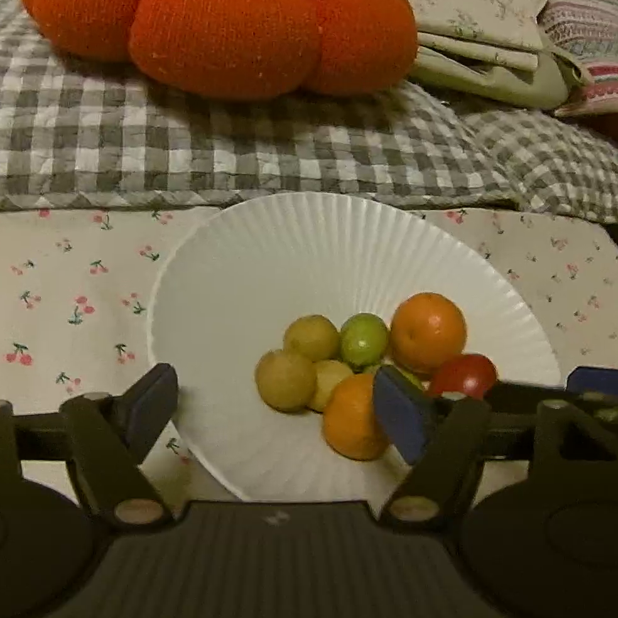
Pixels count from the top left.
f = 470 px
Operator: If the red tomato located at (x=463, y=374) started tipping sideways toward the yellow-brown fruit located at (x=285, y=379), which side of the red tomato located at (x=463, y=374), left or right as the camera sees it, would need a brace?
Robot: Left
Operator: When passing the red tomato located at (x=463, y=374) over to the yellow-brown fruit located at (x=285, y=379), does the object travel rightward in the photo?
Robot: No
